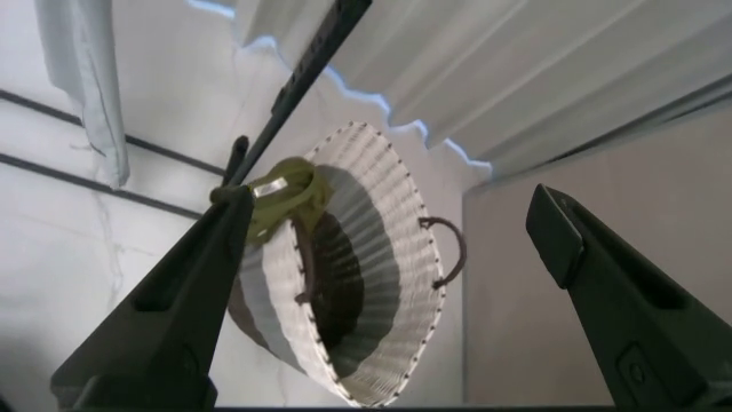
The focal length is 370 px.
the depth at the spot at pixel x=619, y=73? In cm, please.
Around 112.6 centimetres.
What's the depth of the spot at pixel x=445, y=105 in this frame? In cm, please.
Maybe 139.6 centimetres.
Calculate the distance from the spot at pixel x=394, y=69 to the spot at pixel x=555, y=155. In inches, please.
27.8 inches
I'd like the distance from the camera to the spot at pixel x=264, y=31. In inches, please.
47.6 inches or so.
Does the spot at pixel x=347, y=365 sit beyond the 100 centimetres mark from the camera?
No
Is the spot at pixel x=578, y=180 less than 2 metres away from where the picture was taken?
Yes
